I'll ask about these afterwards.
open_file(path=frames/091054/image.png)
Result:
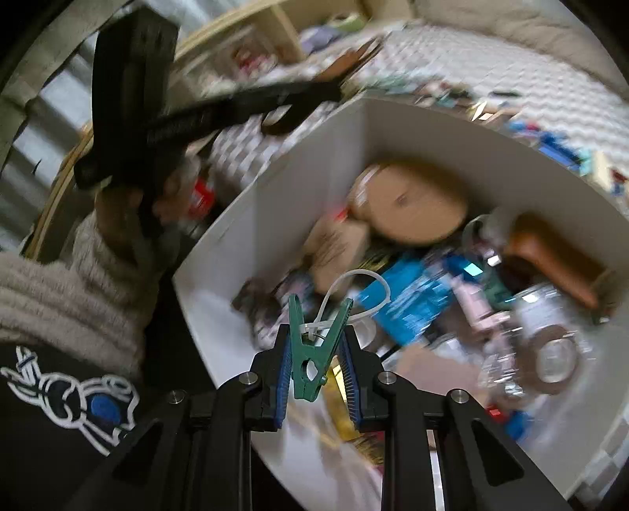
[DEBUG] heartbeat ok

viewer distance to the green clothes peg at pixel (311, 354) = 103 mm
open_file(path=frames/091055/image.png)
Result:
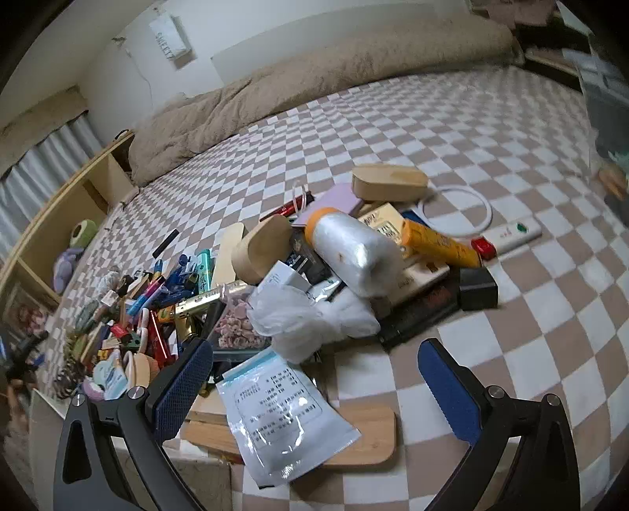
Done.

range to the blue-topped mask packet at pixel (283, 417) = 127 mm
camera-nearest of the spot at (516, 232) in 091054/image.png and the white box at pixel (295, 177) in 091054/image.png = the spot at (516, 232) in 091054/image.png
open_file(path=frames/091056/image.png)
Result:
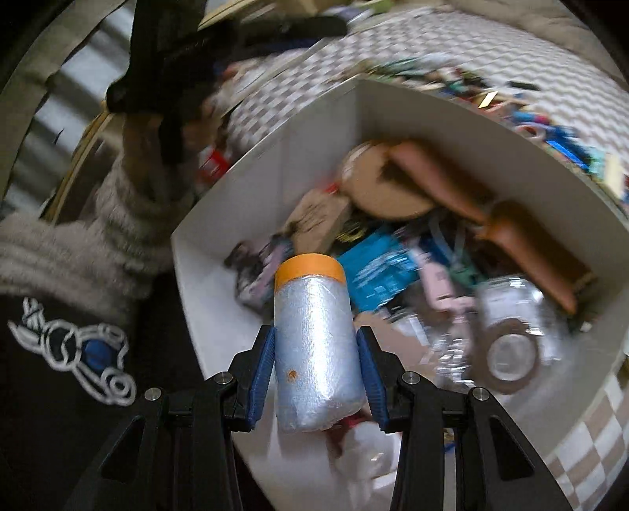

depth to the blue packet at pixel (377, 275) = 205 mm
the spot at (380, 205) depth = 207 mm
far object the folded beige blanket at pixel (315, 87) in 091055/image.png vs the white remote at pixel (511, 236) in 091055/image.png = the folded beige blanket
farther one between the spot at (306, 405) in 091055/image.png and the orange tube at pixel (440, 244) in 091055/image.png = the orange tube at pixel (440, 244) in 091055/image.png
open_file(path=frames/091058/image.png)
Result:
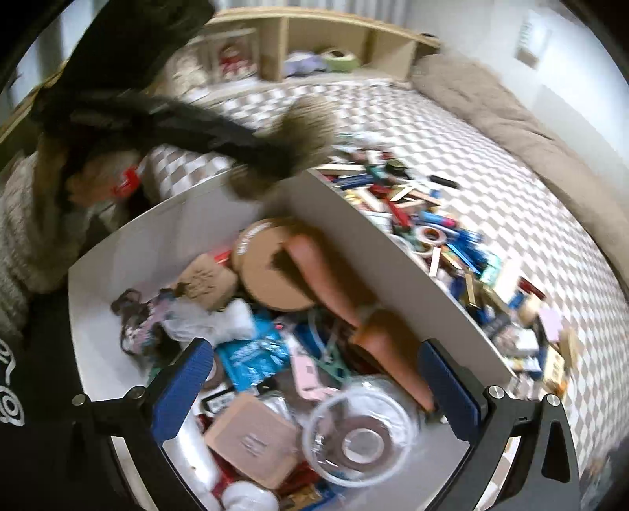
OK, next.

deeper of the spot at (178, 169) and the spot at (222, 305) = the spot at (178, 169)
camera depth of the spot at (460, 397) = 67 mm
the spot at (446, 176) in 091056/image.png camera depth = 179 mm
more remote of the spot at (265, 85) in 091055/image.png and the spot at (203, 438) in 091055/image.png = the spot at (265, 85) in 091055/image.png
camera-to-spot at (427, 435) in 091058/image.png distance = 161 mm
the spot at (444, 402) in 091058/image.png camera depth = 78 mm
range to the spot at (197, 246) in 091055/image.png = 364 mm
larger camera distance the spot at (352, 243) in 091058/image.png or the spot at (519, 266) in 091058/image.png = the spot at (519, 266) in 091058/image.png
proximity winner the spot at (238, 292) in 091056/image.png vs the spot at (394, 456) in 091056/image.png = the spot at (394, 456) in 091056/image.png
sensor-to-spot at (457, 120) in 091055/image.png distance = 339 mm
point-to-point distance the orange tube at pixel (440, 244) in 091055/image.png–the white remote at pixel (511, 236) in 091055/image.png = 85 mm
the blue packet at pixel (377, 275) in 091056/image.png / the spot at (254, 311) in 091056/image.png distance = 138 mm
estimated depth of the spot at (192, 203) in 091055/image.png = 516 mm
